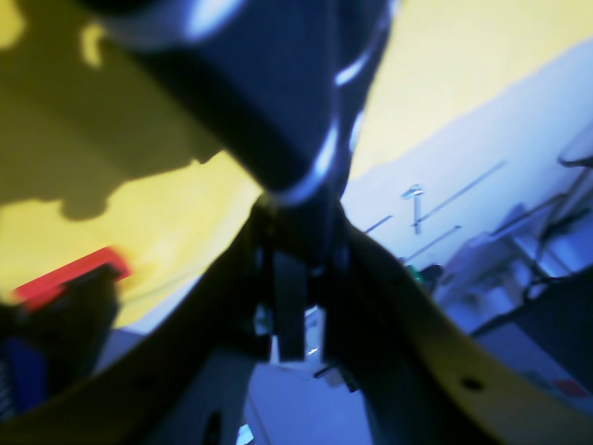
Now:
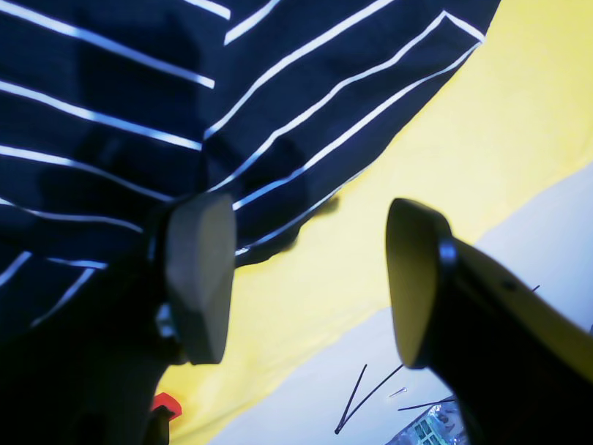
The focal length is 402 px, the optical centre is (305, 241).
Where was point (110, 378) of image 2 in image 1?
on the gripper
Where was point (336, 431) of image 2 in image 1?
hidden
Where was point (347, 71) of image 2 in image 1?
out of view
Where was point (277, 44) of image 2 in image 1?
out of view
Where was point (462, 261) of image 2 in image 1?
on the gripper
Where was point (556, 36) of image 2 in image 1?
out of view
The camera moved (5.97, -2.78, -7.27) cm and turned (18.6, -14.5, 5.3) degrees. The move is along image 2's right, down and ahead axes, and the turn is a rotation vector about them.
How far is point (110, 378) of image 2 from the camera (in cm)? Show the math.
Match in image 1: it moves with the camera, so can't triangulate
Estimated depth ≈ 7.3 cm
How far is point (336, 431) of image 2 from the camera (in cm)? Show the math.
Match in image 1: hidden, so can't triangulate
Estimated depth ≈ 46.6 cm
